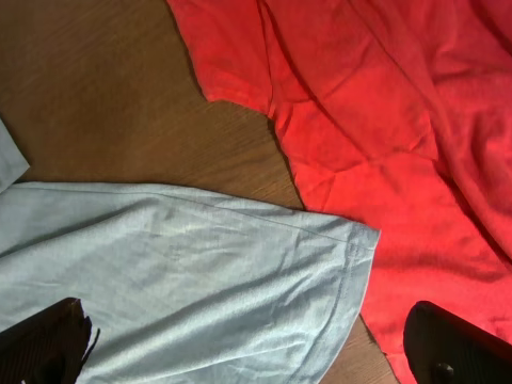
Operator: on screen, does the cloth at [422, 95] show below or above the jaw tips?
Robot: In the image, the cloth at [422, 95] is above the jaw tips.
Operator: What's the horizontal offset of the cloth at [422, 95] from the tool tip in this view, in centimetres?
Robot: For the cloth at [422, 95]: 14.5 cm right.
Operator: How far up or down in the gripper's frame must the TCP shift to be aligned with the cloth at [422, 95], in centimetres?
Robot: Shift 2.5 cm up.
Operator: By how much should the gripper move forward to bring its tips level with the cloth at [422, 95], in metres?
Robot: 0.221 m ahead.
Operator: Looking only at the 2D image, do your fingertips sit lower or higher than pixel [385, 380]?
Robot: The fingertips are higher in the 2D image.
